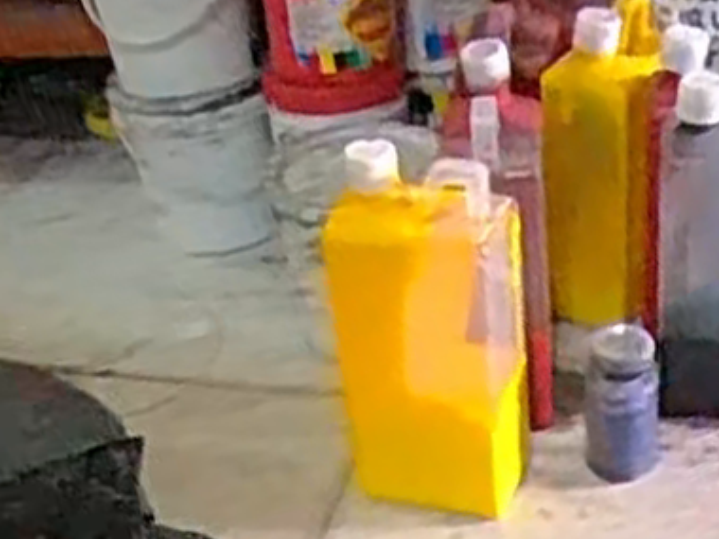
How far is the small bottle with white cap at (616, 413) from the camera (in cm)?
82.6
